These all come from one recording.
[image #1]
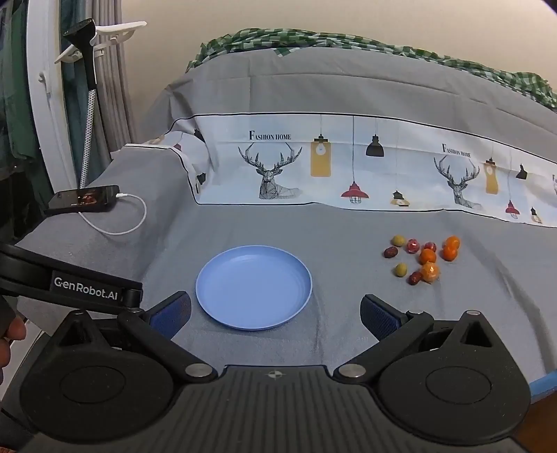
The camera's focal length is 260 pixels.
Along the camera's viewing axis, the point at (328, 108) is 70.6 cm out.
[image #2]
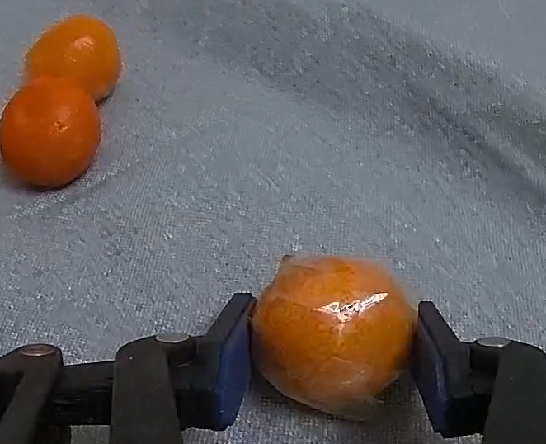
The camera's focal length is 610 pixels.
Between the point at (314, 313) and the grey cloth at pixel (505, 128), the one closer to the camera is the point at (314, 313).
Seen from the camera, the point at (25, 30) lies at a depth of 25.5 cm.
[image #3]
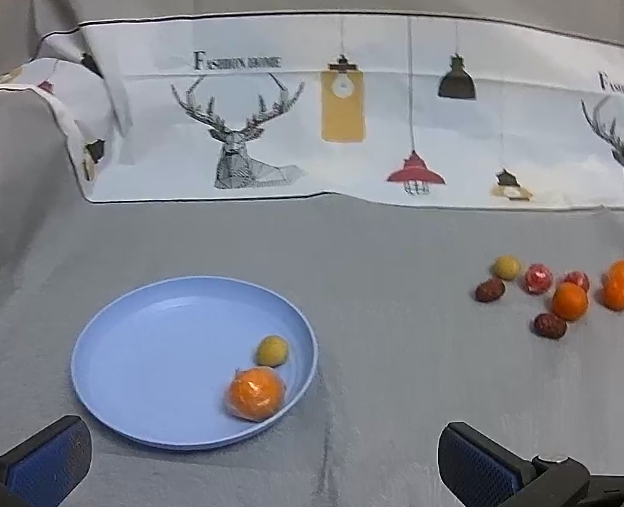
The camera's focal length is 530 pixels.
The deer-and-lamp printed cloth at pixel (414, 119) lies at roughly 75.5 cm from the camera.
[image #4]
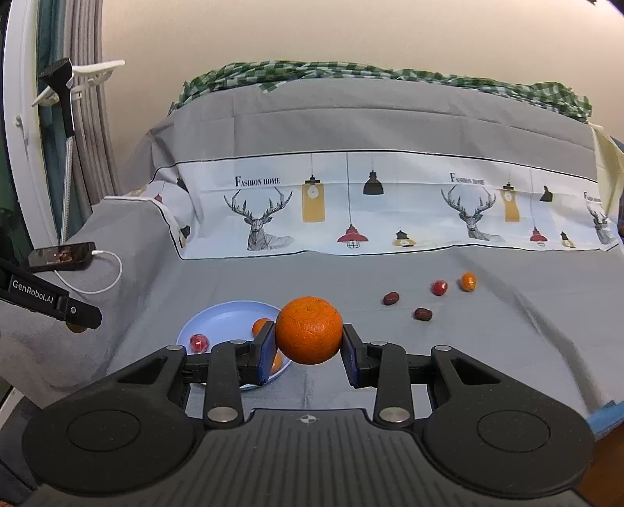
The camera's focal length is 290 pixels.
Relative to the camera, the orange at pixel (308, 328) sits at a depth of 12.5 cm.
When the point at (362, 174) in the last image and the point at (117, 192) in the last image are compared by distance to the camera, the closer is the point at (362, 174) in the last image.
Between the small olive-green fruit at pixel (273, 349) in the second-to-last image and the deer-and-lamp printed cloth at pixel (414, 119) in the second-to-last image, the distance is 46.2 cm.
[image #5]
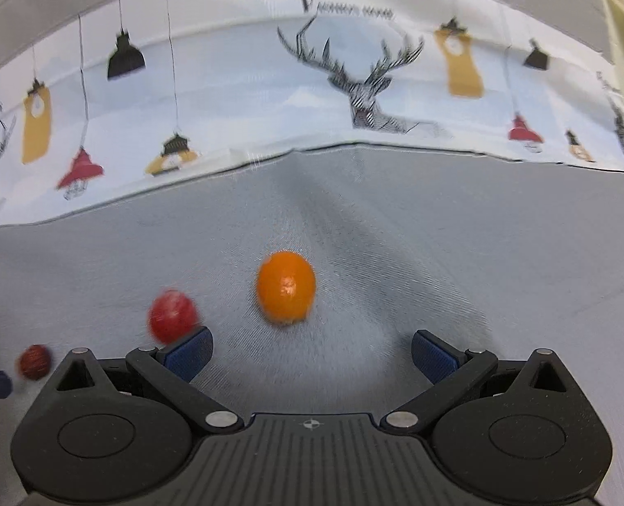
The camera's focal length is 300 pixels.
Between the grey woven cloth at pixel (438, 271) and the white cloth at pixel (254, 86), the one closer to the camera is the grey woven cloth.
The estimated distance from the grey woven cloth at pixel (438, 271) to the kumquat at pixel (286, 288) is 9.4 cm.
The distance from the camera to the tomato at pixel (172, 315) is 15.7 cm.
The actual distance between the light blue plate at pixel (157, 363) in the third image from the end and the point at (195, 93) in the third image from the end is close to 46.7 cm.
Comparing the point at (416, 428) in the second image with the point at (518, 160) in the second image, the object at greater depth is the point at (518, 160) in the second image.
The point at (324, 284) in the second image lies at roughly 12.4 cm from the camera.
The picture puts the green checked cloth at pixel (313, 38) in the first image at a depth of 67.6 cm.
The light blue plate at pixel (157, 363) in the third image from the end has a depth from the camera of 42.9 cm.
